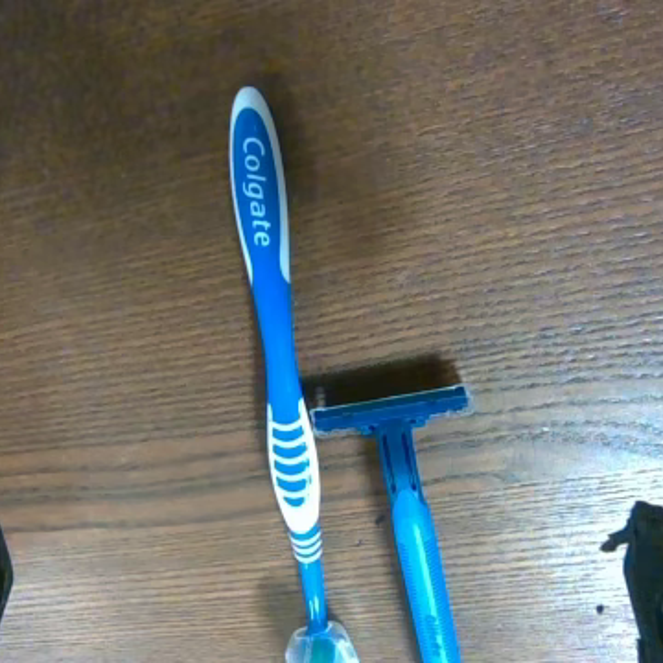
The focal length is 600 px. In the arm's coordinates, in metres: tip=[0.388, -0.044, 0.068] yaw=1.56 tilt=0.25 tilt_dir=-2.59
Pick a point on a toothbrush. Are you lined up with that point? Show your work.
Toothbrush: pixel (295, 450)
Where the gripper would land: (327, 407)
Gap right in the picture ≈ -0.008 m
Gap up in the picture ≈ -0.011 m
Picture right, in the arm's axes = (cos(yaw), sin(yaw)) = (cos(1.56), sin(1.56)) = (0.011, 1.000)
Picture up, in the arm's axes = (-sin(yaw), cos(yaw)) = (-1.000, 0.011)
Move = gap right × picture right + gap up × picture up = -0.008 × (0.011, 1.000) + (-0.011) × (-1.000, 0.011) = (0.011, -0.008) m
Target = tip + move = (0.388, -0.044) + (0.011, -0.008) = (0.399, -0.052) m
Length of the move = √(0.011² + (-0.008)²) = 0.014 m
Lined up (within 0.02 m)? 0.014 < 0.02, so yes
